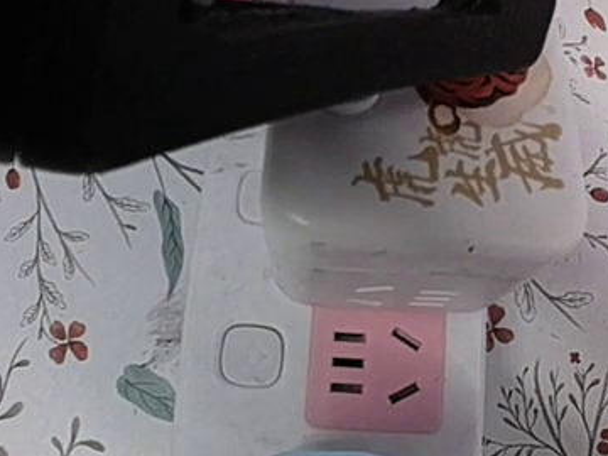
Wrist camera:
Looking through the camera, point (144, 296) is about 173 mm away.
Point (419, 36) is at a depth of 70 mm.
The estimated depth of point (554, 298) from the camera is 174 mm.
